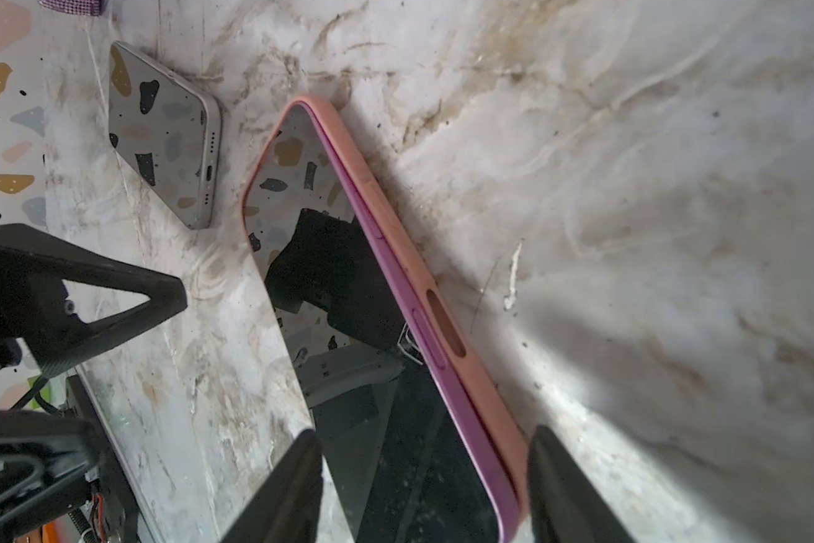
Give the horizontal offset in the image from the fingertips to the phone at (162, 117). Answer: Compared with the fingertips, the phone at (162, 117) sits off to the side by 0.150m to the left.
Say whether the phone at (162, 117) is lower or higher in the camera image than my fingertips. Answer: In the camera image, the phone at (162, 117) appears higher than the fingertips.
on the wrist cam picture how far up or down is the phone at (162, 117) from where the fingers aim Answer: In the gripper's frame, the phone at (162, 117) sits relative to its pointing line, up or down, at 0.024m up.
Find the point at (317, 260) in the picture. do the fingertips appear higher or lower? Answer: In the picture, the fingertips appear lower than the point at (317, 260).
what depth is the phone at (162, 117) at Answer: The phone at (162, 117) appears at a camera distance of 0.243m.
